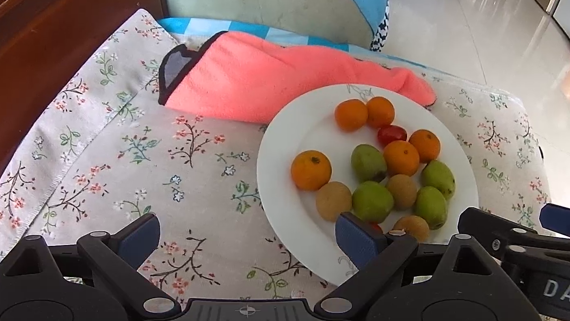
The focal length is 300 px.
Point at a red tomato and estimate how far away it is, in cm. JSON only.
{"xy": [391, 133], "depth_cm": 25.2}
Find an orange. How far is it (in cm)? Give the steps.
Position in the image: (309, 168)
Edge pixels: (290, 170), (331, 170)
Span in the image = 331 - 290 = 41 px
True span ≈ 3.1 cm
Distance = focal length · true span / span in the image = 300 · 3.1 / 41 = 22.7 cm
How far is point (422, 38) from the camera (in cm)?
99.1
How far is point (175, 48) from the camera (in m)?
0.35
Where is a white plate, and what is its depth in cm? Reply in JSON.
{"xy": [305, 124], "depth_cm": 27.2}
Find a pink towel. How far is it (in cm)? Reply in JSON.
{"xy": [240, 76], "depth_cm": 29.1}
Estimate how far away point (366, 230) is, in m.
0.11
